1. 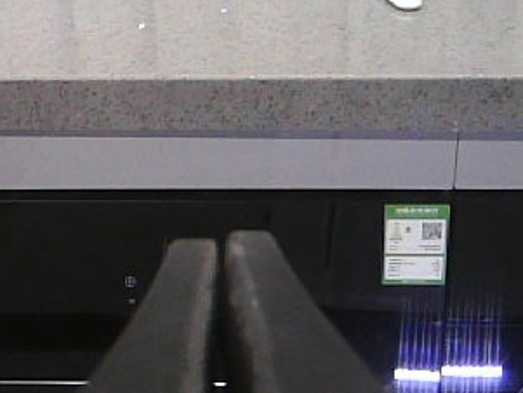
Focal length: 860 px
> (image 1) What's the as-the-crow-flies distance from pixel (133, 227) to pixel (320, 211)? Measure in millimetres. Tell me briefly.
134 mm or so.
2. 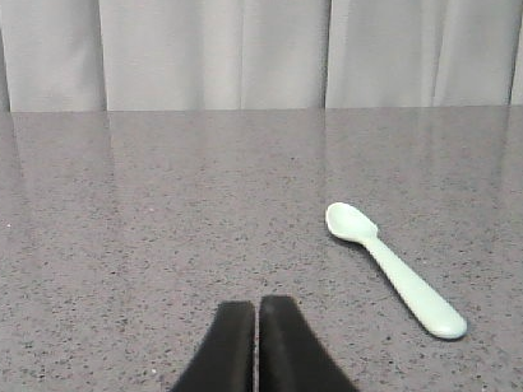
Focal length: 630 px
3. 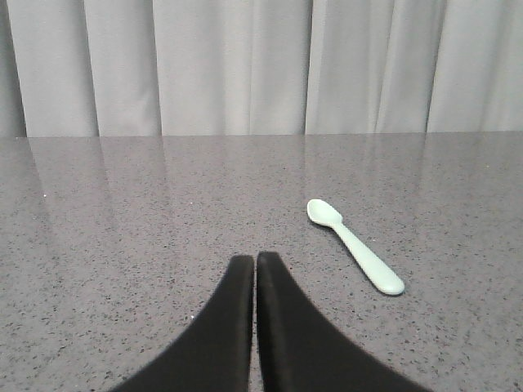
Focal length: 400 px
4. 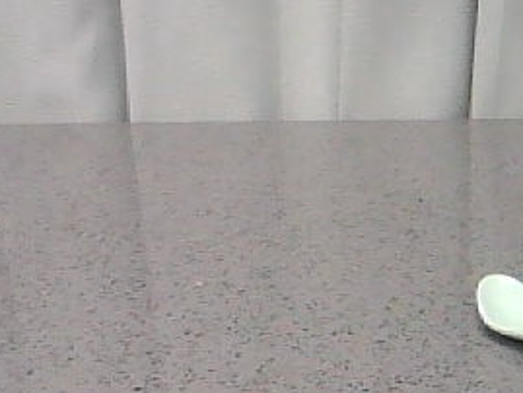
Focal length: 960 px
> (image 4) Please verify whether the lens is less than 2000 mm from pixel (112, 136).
yes
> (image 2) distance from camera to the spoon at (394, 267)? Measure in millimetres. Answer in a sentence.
The spoon at (394, 267) sits about 383 mm away.
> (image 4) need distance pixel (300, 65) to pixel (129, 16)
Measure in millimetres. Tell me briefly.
Roughly 136 mm in a straight line.
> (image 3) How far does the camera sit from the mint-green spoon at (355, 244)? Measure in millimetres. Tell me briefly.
Maybe 364 mm.
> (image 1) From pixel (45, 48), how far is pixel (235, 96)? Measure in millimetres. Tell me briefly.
Looks like 154 mm.
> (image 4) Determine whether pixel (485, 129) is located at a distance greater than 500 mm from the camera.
yes
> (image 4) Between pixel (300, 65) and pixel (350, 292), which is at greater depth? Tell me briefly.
Probably pixel (300, 65).
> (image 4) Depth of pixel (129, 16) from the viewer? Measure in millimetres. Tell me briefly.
755 mm, roughly.
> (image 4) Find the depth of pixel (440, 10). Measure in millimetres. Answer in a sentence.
It's roughly 742 mm from the lens.
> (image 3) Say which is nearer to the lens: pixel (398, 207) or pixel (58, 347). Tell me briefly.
Pixel (58, 347).
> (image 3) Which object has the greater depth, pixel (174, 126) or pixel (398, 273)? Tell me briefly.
Pixel (174, 126), by depth.
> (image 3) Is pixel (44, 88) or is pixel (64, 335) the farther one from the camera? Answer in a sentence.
I'd go with pixel (44, 88).
